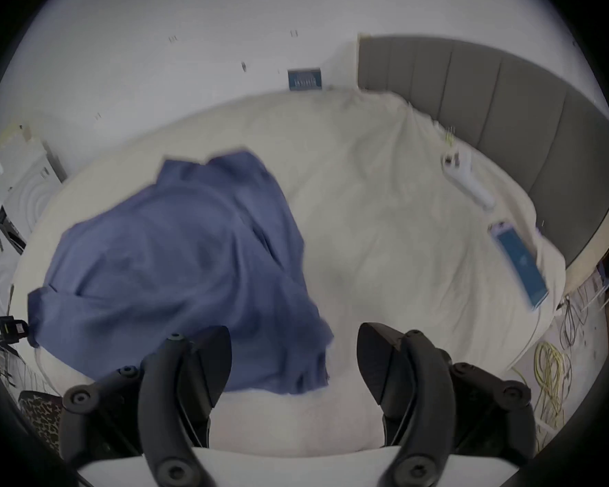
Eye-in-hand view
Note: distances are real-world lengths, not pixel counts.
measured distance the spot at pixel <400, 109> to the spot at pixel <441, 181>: 0.364 metres
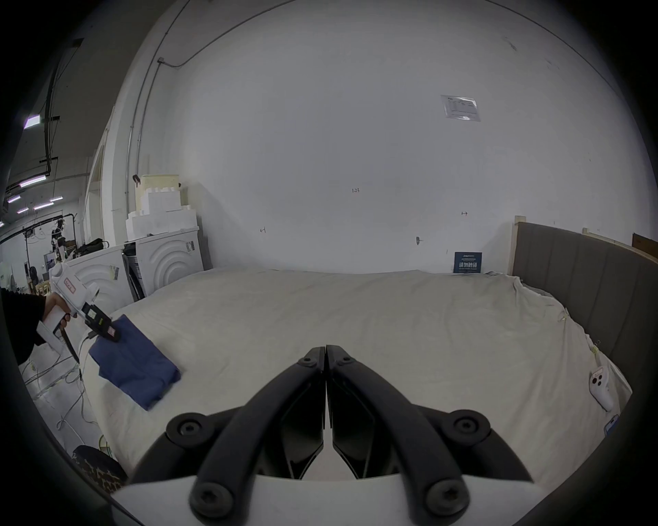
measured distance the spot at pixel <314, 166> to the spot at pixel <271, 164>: 0.314 metres
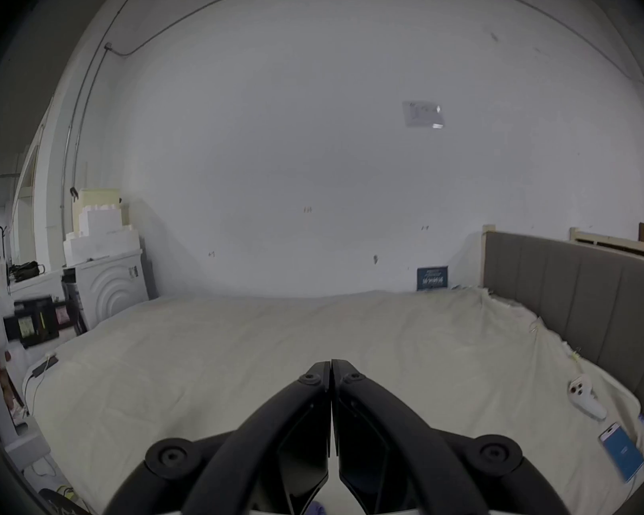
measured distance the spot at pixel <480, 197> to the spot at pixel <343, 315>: 0.968 metres
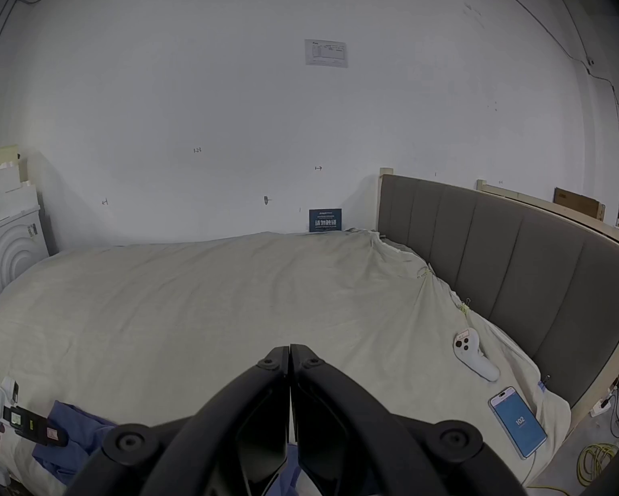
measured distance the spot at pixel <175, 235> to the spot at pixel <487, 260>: 1.357 metres
